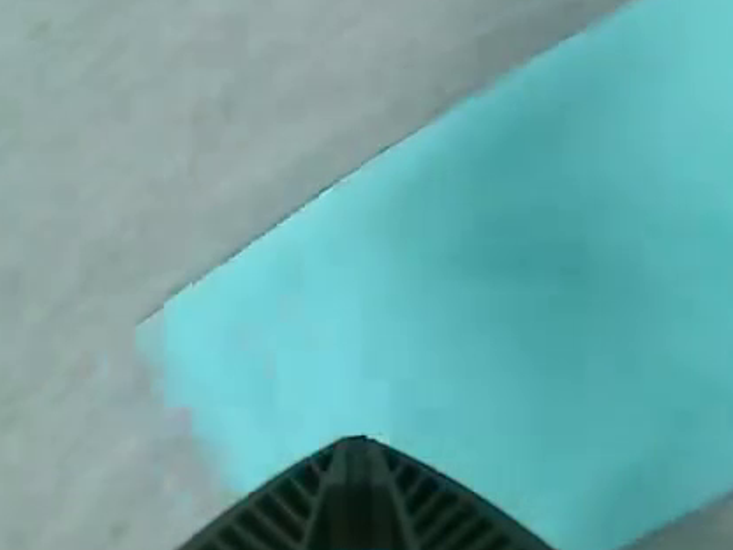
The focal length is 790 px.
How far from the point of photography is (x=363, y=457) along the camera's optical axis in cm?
12.6

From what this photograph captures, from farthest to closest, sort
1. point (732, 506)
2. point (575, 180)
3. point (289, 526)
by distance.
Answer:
point (575, 180) > point (732, 506) > point (289, 526)

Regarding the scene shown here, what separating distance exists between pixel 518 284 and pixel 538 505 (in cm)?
6.9

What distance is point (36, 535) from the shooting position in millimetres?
280

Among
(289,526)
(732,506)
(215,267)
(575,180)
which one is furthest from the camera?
(215,267)

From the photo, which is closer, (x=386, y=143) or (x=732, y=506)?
(x=732, y=506)

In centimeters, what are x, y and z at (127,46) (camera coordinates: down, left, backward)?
(-8.5, 8.9, -31.1)

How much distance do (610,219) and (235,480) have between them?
14.9 cm

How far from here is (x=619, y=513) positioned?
230mm

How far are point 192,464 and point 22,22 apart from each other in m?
0.187

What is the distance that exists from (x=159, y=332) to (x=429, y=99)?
0.407 feet

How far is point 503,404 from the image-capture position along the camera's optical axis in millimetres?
245

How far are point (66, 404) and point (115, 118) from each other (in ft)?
0.349

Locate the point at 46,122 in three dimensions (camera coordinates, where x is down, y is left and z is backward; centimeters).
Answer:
(-5.7, 12.1, -31.4)

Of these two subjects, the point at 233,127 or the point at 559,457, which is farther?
the point at 233,127

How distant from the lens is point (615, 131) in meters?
0.255

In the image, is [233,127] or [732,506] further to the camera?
[233,127]

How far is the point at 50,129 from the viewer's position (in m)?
0.313

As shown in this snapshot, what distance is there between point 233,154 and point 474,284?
0.101 m

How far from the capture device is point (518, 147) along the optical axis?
0.859 ft

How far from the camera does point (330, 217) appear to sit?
0.271 m

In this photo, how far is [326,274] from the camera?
0.876 feet

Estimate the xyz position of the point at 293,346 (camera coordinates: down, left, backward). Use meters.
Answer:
(0.024, 0.024, -0.266)
